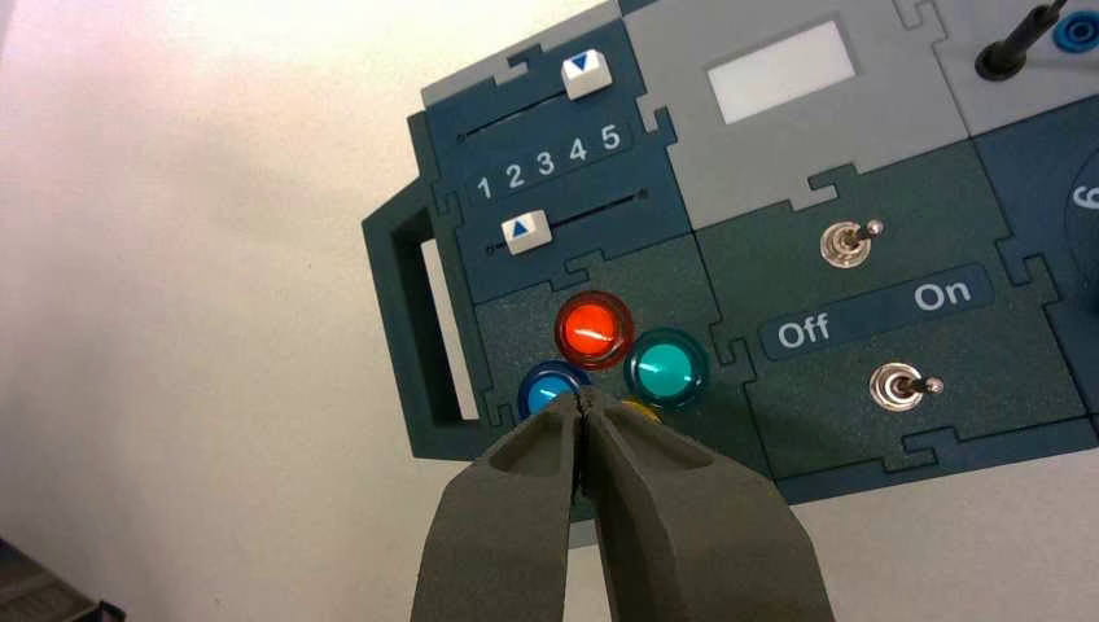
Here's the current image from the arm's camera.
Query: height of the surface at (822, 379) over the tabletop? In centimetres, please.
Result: Its height is 8.6 cm.
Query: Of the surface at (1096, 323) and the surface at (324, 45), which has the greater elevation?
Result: The surface at (1096, 323) is higher.
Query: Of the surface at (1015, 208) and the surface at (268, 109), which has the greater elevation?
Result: The surface at (1015, 208) is higher.
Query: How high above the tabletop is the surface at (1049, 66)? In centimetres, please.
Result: It's 8.8 cm up.
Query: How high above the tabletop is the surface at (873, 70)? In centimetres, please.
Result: It's 8.7 cm up.
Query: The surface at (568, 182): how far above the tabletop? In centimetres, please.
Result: Its height is 8.6 cm.
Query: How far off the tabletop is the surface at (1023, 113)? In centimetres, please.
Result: Its height is 8.8 cm.
